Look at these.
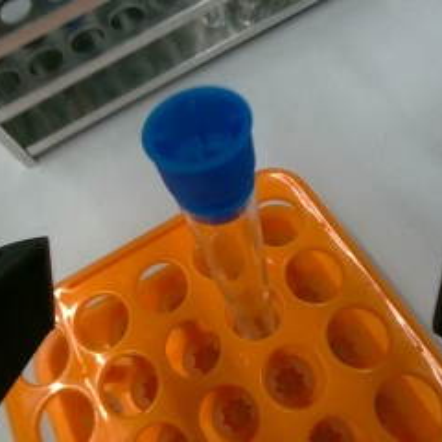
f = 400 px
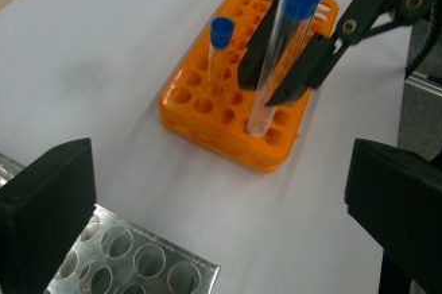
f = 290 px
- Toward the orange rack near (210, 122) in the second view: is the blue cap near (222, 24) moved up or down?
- down
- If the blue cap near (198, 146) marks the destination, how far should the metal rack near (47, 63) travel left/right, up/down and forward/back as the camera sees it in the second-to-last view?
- right: 76 mm, down: 66 mm and back: 137 mm
